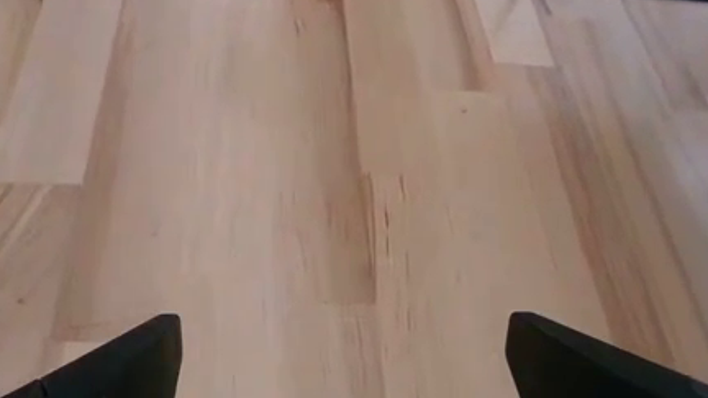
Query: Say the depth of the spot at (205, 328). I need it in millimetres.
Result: About 219 mm
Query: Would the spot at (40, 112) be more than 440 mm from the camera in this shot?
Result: No
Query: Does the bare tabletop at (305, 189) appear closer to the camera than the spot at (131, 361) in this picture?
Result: No
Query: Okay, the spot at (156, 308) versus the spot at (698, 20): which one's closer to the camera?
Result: The spot at (156, 308)
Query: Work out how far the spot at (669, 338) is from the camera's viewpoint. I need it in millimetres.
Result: About 261 mm
